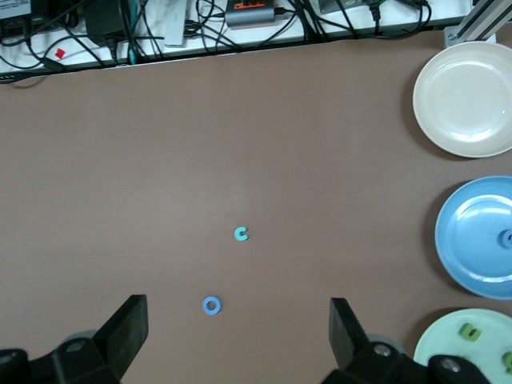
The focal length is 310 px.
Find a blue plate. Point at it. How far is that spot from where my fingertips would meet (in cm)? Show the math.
Where the fingertips would meet: pixel (239, 312), depth ≈ 16.4 cm
Blue plate: pixel (474, 226), depth ≈ 52.1 cm
Forward = object depth − fingertip depth = 52.1 − 16.4 = 35.7 cm
Right of the fingertips ≈ 37.6 cm
Down from the fingertips ≈ -1.0 cm
Total distance = √(forward² + right² + down²) = √(35.7² + 37.6² + (-1.0)²) = 51.9 cm
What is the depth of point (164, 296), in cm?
58.7
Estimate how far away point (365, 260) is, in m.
0.544
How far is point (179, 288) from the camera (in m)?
0.584
